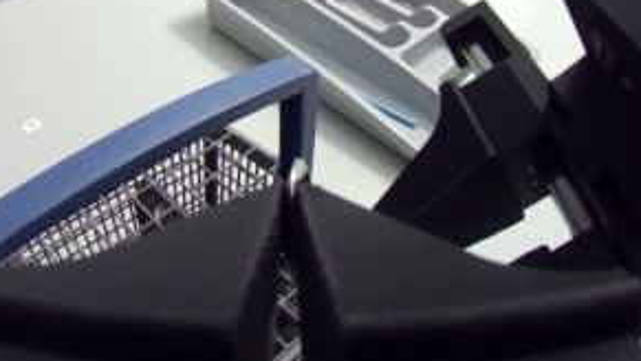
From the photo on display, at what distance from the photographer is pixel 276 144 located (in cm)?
47.3

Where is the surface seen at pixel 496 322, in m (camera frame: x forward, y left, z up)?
(0.046, -0.017, -0.015)

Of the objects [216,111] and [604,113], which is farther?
[216,111]

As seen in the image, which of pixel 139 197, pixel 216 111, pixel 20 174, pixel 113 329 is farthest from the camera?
pixel 20 174

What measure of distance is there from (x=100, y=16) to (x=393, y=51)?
14.54 inches

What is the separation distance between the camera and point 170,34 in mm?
562

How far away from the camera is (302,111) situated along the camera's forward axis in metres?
0.242

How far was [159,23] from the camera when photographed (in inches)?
22.55

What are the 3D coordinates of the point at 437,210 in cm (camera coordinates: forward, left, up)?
(13.8, -3.3, -0.9)

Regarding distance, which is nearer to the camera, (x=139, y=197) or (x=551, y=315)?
(x=551, y=315)

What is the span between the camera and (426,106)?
51.2cm

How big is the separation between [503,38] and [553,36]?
638 millimetres

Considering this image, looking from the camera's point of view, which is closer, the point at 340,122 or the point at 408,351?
the point at 408,351

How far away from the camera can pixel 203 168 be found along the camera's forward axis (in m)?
0.290

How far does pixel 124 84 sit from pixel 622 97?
1.607 feet

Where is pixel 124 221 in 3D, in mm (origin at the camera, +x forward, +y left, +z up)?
(268, 109, -27)

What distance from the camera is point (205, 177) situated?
11.32 inches

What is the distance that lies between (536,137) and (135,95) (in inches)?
17.58

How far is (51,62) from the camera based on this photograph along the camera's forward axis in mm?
497

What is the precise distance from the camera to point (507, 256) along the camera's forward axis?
42.3cm

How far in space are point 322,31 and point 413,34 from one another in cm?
10.5

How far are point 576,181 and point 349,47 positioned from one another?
17.91 inches

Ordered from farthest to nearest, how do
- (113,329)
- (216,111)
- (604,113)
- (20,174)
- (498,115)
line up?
(20,174) > (216,111) > (498,115) > (604,113) > (113,329)
